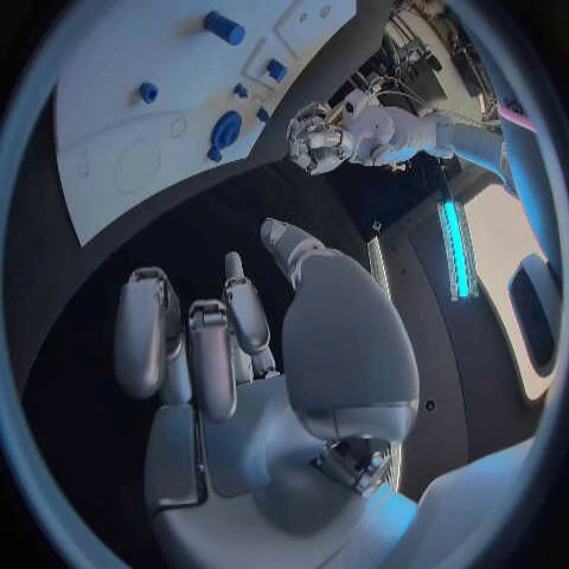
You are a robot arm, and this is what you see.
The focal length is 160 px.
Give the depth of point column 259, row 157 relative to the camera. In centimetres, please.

46.0cm

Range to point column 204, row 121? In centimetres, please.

16.4cm

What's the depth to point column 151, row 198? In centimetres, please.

18.8cm

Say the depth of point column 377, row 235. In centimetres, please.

274.5cm

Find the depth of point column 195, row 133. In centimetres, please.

16.7cm

